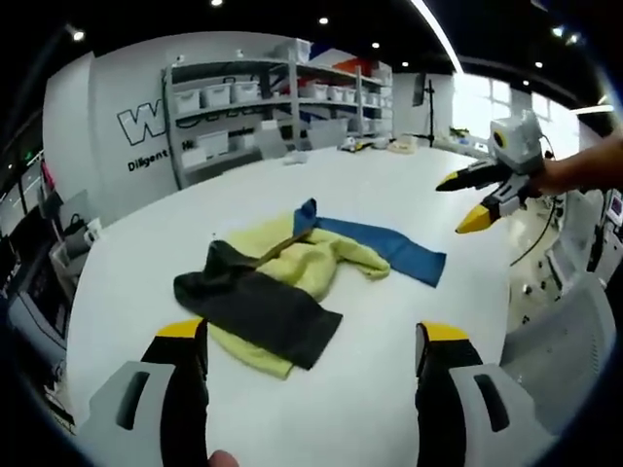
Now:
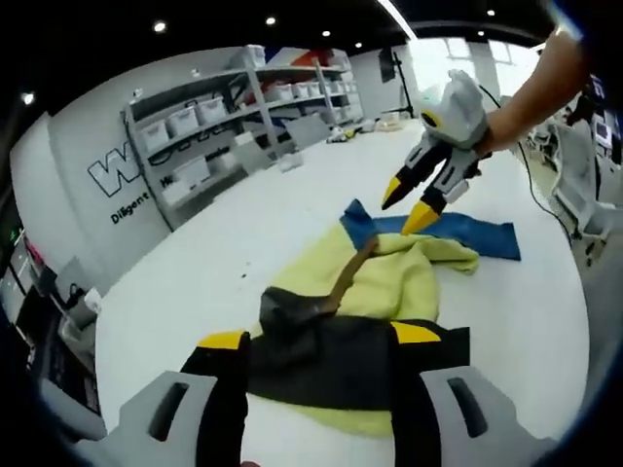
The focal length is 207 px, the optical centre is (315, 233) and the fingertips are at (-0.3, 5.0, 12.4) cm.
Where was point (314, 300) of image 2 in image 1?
[247, 258]
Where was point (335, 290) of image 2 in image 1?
[264, 256]
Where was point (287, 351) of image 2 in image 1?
[212, 279]
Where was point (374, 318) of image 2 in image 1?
[276, 279]
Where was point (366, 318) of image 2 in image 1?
[271, 277]
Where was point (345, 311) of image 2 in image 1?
[262, 270]
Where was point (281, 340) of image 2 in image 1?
[212, 271]
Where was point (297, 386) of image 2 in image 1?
[207, 304]
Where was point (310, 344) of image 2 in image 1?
[226, 278]
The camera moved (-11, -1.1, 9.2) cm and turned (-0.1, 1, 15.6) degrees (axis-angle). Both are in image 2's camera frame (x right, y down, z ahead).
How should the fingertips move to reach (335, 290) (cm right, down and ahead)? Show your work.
Same point in image 1: (264, 256)
Lens distortion: small
With the camera's turn undone = (264, 256) rotated by (0.1, -1, -15.6) degrees = (268, 269)
Parallax in x = 268 - 335 = -67 px
Pixels from centre = 268 - 315 = -47 px
Depth = (focal length × move right - pixels from centre × move ahead) / parallax = (207 × (-11) - (-47) × 9.2) / (-67) = (-2277 - (-432.4)) / (-67) = -1844.6 / (-67) = 27.5 cm
Right of the camera ≈ 2.7 cm
Down from the camera ≈ 7.8 cm
Offset = (right, down, depth) - fingertips = (2.7, 7.8, 27.5) - (-0.3, 5.0, 12.4) = (3.0, 2.8, 15.1) cm
Between the fingers? no
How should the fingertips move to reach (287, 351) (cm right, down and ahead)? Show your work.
Same point in image 1: (212, 279)
Lens distortion: too large to triangulate
Depth by eye ≈ 19.1 cm
Right of the camera ≈ -2.9 cm
Down from the camera ≈ 12.5 cm
Offset = (right, down, depth) - fingertips = (-2.9, 12.5, 19.1) - (-0.3, 5.0, 12.4) = (-2.6, 7.5, 6.7) cm
Between the fingers? no
